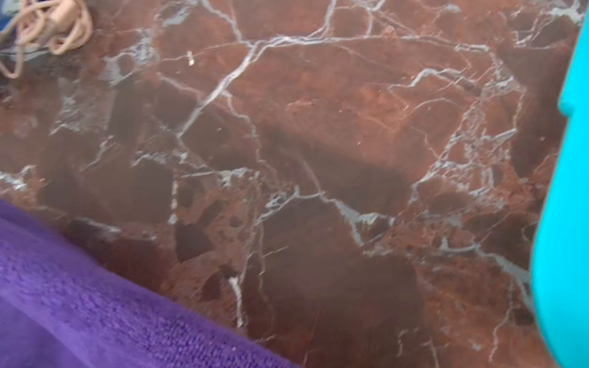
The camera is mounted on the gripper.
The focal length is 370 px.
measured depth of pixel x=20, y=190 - 32 cm
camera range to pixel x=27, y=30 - 34 cm
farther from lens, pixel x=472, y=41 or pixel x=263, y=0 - Pixel x=263, y=0
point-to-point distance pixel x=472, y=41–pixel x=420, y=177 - 8 cm
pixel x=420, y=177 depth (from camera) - 20 cm
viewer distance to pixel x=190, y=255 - 24 cm
